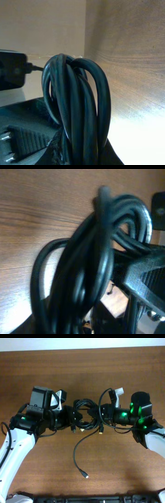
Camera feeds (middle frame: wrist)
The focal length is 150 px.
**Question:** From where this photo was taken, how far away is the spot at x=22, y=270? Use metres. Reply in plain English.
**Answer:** Along the camera's viewing axis, the spot at x=22, y=270 is 0.257 meters out.

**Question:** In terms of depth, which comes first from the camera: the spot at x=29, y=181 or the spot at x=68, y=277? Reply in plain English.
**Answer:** Of the spot at x=29, y=181 and the spot at x=68, y=277, the one in front from the camera's view is the spot at x=68, y=277.

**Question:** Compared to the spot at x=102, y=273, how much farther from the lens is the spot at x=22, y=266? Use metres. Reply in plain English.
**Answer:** With the spot at x=102, y=273 set to zero depth, the spot at x=22, y=266 sits at 0.173 meters.

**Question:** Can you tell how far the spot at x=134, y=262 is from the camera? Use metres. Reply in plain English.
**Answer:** Measured from the camera, the spot at x=134, y=262 is 0.113 meters away.

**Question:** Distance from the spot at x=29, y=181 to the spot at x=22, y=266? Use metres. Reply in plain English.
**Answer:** A straight line from the spot at x=22, y=266 to the spot at x=29, y=181 would be 0.144 meters long.

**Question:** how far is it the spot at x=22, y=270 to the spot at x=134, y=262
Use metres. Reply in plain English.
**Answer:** The distance of the spot at x=22, y=270 from the spot at x=134, y=262 is about 0.206 meters.

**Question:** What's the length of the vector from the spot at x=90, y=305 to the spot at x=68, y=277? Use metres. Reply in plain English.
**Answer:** The segment joining the spot at x=90, y=305 and the spot at x=68, y=277 has a length of 0.020 meters.

